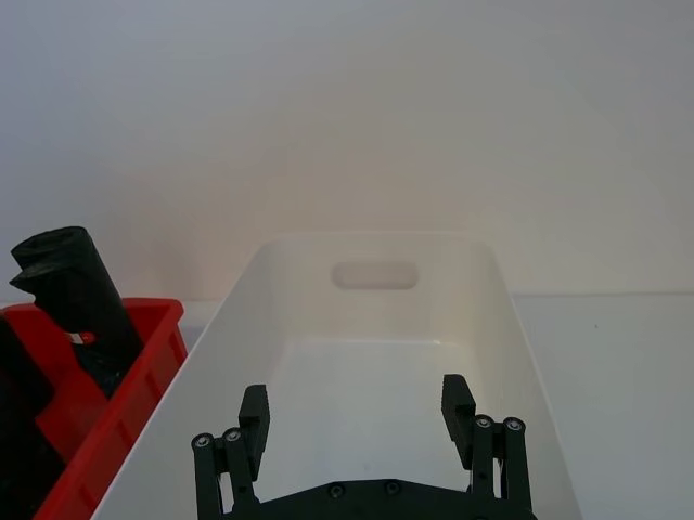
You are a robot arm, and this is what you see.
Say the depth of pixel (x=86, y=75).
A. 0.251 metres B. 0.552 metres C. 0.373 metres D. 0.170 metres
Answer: C
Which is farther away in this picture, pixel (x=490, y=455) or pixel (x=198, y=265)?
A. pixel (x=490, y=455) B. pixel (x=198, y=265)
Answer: B
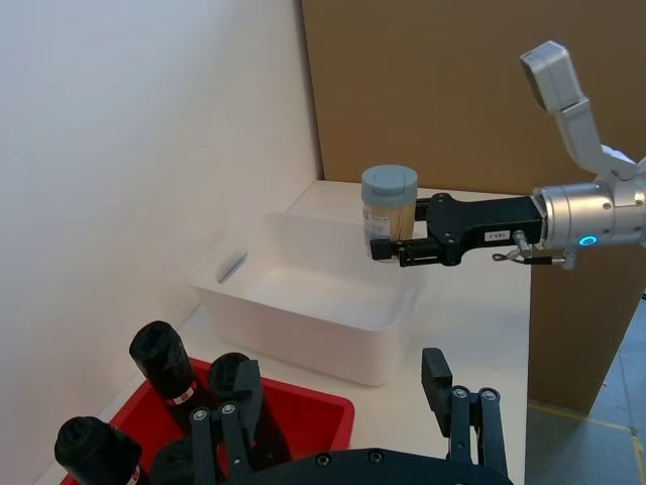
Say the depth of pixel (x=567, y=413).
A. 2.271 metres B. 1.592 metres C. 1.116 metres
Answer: C
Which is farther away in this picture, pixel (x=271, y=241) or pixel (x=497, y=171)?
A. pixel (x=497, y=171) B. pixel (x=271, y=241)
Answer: A
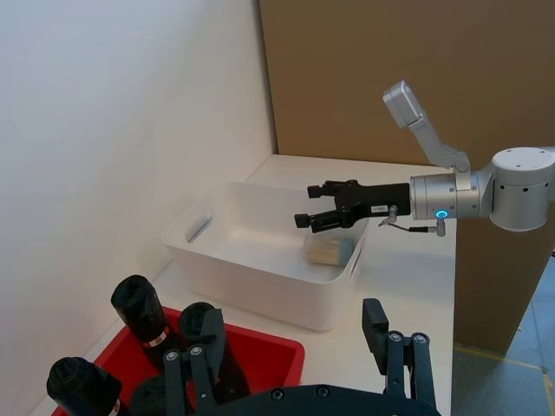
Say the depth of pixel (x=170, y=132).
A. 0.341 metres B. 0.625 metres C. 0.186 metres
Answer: B
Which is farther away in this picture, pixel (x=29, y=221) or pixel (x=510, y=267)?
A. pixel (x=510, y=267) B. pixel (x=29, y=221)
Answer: A
